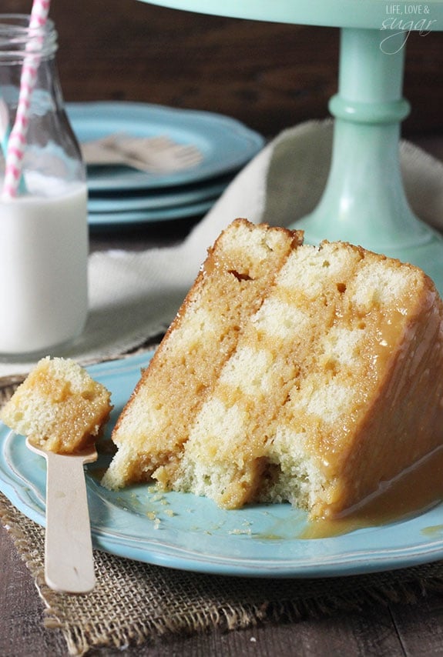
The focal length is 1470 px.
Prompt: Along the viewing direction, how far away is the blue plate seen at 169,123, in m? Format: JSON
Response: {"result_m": 1.209}

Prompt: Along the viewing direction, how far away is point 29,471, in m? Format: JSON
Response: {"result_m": 0.723}

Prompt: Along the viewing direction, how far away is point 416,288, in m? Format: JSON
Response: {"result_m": 0.713}

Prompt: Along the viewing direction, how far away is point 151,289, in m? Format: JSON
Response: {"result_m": 0.994}

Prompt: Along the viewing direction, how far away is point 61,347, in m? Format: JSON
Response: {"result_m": 0.922}

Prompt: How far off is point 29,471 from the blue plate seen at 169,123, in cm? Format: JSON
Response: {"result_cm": 54.4}

